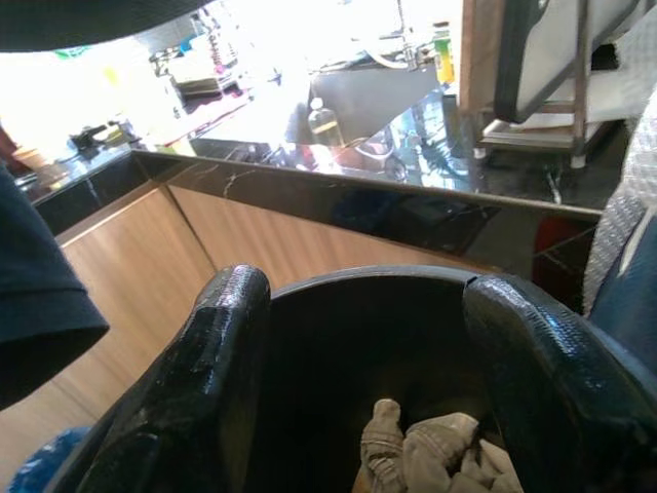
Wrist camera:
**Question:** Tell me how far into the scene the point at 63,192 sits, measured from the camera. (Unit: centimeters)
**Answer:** around 103.0 centimeters

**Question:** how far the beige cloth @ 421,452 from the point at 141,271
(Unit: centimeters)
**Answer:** around 106.5 centimeters

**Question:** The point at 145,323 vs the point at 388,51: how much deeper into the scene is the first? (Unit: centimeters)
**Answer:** around 16.8 centimeters

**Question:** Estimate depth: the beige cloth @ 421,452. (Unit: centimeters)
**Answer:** around 30.1 centimeters

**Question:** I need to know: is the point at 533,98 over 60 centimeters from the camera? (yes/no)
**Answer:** no

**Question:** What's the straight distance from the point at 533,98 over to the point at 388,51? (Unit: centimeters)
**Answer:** around 75.7 centimeters

